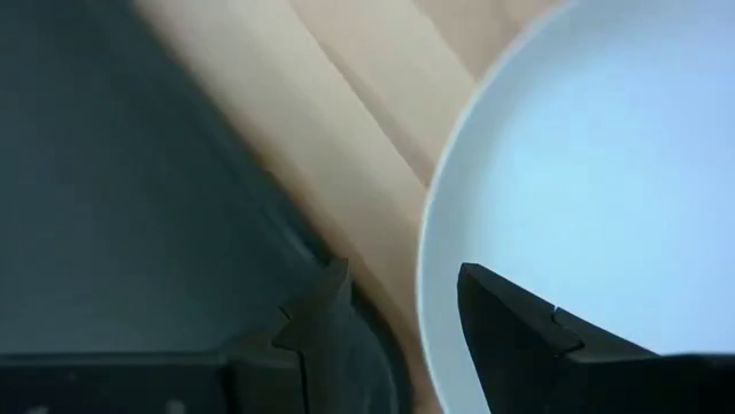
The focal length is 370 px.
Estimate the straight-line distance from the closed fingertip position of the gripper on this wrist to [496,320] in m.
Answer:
0.035

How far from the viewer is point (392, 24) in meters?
0.164

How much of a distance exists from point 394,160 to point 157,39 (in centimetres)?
12.3

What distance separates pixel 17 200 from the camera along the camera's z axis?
0.188 meters

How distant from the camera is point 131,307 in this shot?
184 millimetres

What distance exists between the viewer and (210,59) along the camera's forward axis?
174 millimetres

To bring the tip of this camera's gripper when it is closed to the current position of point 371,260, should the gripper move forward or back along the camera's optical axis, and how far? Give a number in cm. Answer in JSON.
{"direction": "forward", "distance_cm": 6.2}

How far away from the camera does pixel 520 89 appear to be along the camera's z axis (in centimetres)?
16.0

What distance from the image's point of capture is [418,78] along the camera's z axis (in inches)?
6.48

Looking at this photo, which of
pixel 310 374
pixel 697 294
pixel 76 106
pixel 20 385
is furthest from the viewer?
pixel 76 106

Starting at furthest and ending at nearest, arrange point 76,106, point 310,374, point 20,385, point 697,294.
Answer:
point 76,106, point 697,294, point 310,374, point 20,385

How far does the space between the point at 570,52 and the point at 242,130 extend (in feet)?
0.490

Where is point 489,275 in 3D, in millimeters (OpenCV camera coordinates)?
(30, 16, 94)

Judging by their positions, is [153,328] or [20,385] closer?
[20,385]

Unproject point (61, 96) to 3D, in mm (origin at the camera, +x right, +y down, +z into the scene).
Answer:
(-153, -57, 182)

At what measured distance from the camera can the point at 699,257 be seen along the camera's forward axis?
156 millimetres

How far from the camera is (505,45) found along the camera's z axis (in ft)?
0.524

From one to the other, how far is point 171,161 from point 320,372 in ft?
0.492

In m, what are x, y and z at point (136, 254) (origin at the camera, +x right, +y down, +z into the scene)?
(-0.116, 0.022, 0.182)

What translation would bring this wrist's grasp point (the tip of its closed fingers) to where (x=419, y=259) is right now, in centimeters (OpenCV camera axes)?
(1.2, 0.3, 5.8)

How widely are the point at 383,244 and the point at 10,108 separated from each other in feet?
0.652

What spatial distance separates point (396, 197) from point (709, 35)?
0.144 m

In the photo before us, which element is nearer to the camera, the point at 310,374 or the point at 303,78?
the point at 310,374

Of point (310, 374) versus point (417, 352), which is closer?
point (310, 374)

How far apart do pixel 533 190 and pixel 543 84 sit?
0.046m

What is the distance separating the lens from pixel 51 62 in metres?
0.181

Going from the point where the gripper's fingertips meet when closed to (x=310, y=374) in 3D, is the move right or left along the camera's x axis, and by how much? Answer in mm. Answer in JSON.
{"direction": "left", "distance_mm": 20}
